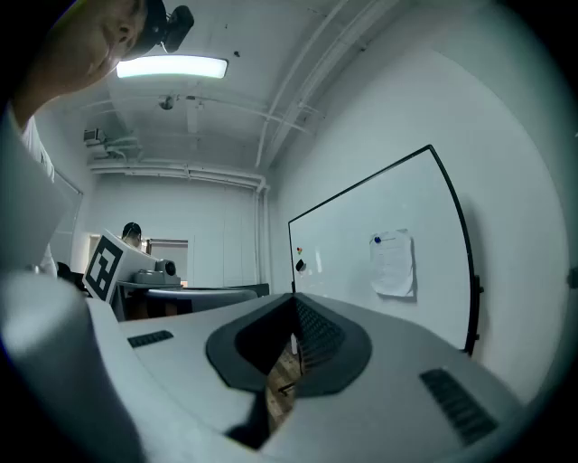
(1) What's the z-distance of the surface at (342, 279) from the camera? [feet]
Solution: 2.4 ft.
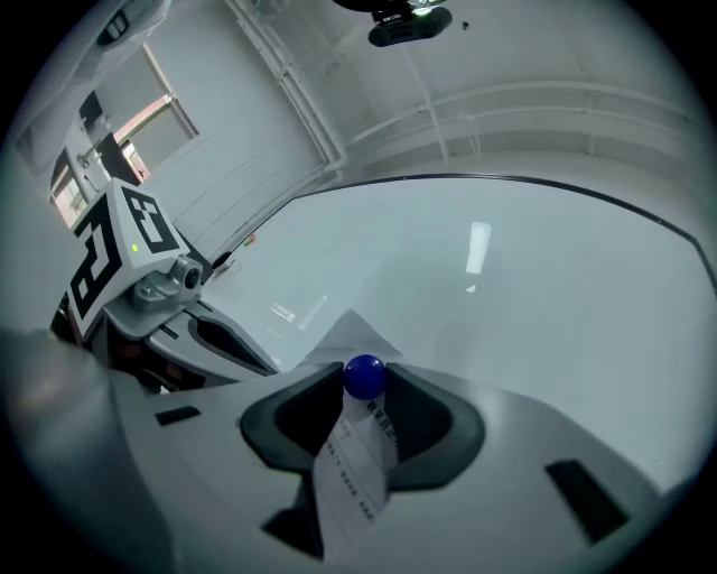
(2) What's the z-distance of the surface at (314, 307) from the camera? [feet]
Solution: 0.6 ft.
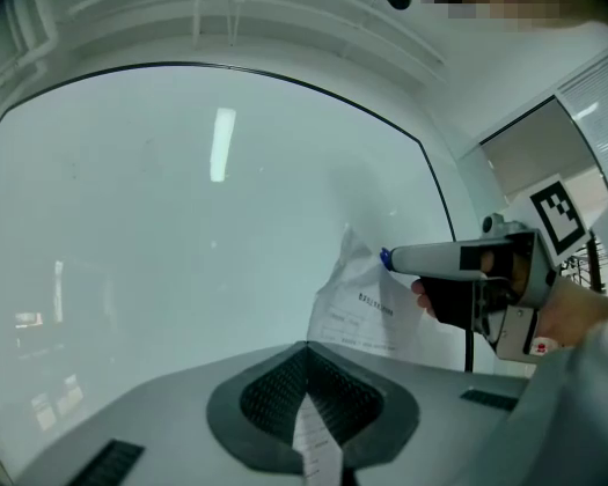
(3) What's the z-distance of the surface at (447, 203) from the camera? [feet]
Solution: 1.4 ft.
